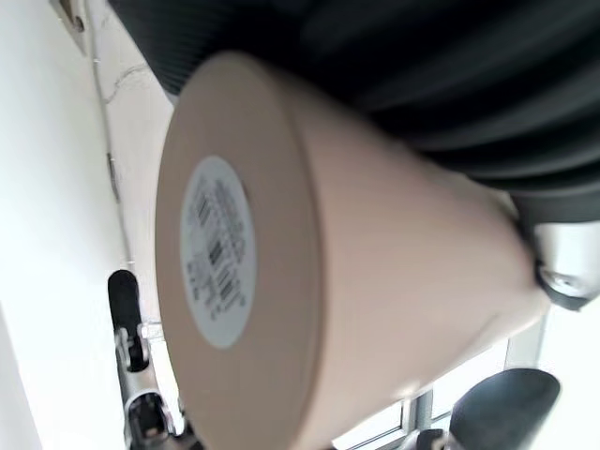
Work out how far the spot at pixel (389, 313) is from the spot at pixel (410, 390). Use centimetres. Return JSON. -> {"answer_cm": 2.4}
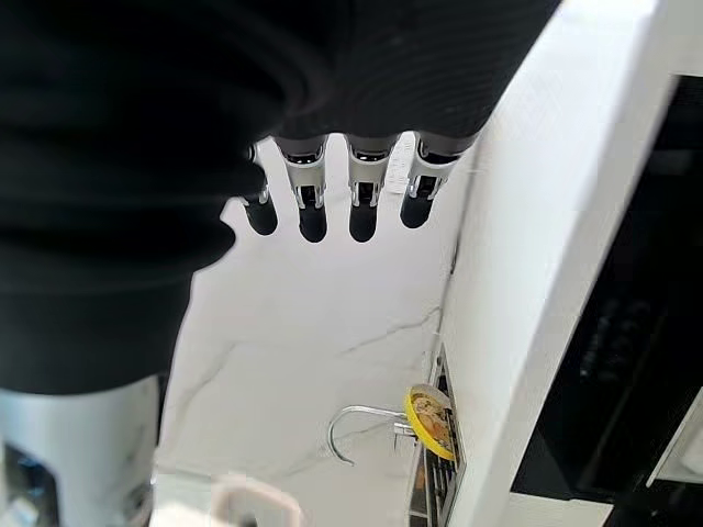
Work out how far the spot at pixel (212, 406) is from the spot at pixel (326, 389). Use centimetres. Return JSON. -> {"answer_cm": 26.9}
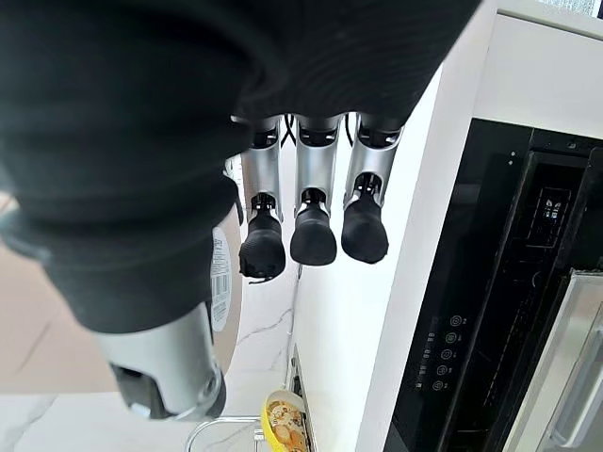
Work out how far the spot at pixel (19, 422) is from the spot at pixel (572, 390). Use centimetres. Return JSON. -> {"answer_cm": 102.3}
